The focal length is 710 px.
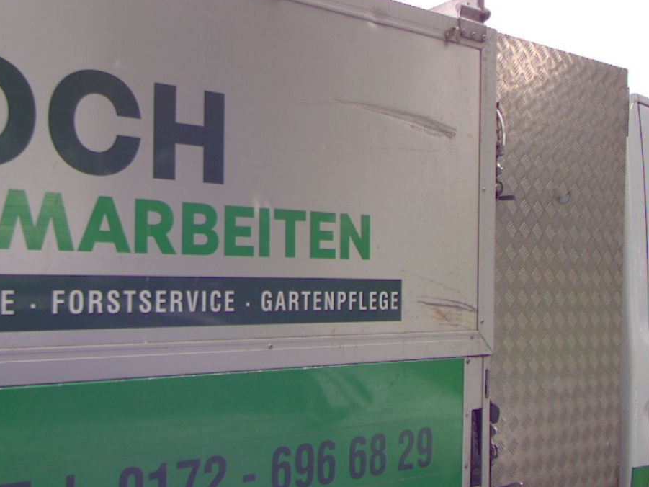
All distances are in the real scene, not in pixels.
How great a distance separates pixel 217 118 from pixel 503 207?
41.4 inches

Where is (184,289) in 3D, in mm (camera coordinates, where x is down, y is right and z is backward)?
(82, -262, -1294)

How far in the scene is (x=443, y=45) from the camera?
213cm

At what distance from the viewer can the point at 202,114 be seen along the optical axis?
1389 millimetres

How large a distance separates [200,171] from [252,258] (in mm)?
211

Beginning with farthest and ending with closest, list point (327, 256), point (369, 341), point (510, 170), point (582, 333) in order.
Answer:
point (582, 333) > point (510, 170) > point (369, 341) > point (327, 256)

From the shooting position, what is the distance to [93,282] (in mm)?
1194

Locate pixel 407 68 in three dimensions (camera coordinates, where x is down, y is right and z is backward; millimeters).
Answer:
(-433, 208, -1905)

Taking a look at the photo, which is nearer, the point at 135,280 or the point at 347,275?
the point at 135,280

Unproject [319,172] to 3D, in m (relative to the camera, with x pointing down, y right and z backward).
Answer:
(-0.16, -0.02, -1.68)

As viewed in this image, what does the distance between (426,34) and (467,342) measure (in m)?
0.81

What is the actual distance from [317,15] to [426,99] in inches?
13.9

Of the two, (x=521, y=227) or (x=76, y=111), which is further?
(x=521, y=227)

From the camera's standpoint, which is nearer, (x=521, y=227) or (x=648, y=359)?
(x=521, y=227)

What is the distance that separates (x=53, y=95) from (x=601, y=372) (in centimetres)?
197

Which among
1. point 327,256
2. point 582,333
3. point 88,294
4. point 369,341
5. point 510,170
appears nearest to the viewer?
point 88,294

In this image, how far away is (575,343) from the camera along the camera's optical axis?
2586mm

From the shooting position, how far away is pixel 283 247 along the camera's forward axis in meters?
1.59

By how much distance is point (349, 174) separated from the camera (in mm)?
1760

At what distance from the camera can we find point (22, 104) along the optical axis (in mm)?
1111

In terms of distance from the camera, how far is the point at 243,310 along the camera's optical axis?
1.49m

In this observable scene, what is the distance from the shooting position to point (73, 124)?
3.88 feet

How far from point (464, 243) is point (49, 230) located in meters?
1.26
